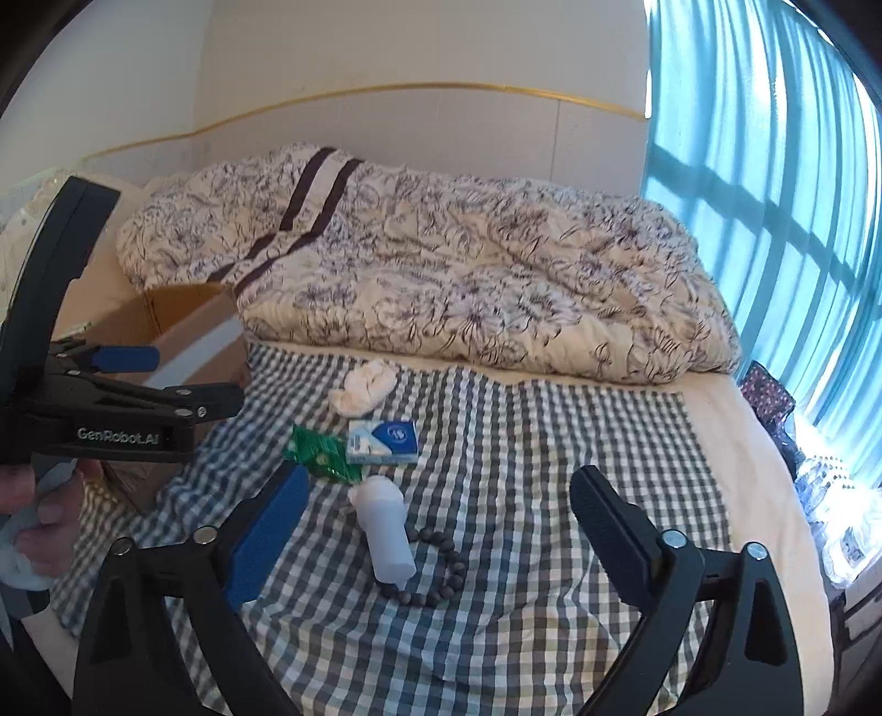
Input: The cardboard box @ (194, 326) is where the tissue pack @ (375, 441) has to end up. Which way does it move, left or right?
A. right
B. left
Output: B. left
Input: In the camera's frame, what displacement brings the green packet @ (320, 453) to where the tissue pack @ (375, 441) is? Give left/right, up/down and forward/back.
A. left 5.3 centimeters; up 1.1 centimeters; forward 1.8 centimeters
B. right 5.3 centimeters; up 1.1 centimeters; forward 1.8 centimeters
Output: B. right 5.3 centimeters; up 1.1 centimeters; forward 1.8 centimeters
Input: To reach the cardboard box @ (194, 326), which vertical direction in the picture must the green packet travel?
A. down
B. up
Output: B. up
